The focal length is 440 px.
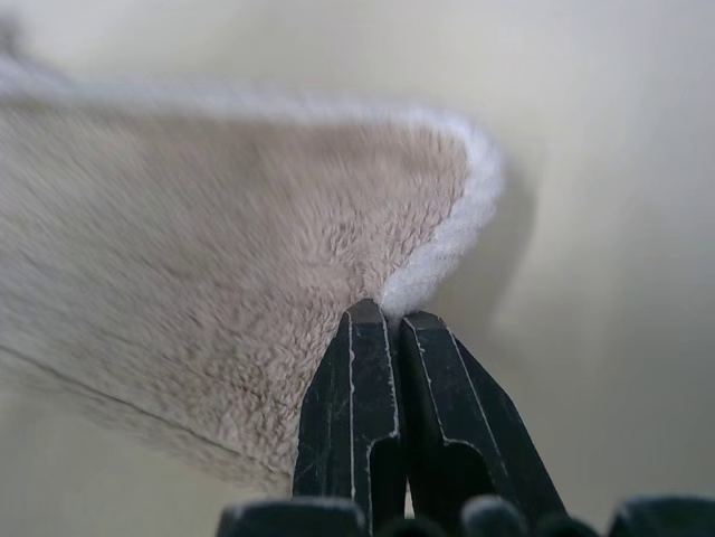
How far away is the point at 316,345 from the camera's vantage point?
98mm

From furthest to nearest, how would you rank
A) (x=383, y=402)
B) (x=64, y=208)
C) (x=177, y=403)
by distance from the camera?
1. (x=64, y=208)
2. (x=177, y=403)
3. (x=383, y=402)

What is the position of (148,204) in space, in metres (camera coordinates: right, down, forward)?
(-0.056, -0.017, 0.121)

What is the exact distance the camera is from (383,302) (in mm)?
86

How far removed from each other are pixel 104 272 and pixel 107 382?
2.9 centimetres

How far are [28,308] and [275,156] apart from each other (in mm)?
74

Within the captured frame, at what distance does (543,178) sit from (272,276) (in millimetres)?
86

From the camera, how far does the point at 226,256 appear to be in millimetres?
111

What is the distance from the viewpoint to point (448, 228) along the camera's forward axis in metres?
0.098

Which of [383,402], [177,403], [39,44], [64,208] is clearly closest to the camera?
[383,402]

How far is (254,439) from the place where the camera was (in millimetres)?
89

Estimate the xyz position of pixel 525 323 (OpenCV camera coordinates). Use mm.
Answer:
(46, 15, 117)

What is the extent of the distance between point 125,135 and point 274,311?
78 millimetres

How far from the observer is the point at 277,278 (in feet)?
0.351

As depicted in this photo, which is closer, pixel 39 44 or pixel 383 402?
pixel 383 402

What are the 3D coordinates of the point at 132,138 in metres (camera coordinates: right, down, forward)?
(-0.067, -0.039, 0.133)

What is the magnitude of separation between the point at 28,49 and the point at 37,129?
7.4 centimetres

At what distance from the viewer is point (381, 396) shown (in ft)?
0.206

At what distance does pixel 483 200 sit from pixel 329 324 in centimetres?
4.5

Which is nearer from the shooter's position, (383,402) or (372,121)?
(383,402)

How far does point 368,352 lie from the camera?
0.071 meters

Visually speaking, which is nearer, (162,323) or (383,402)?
(383,402)

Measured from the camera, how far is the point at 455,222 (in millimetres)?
99
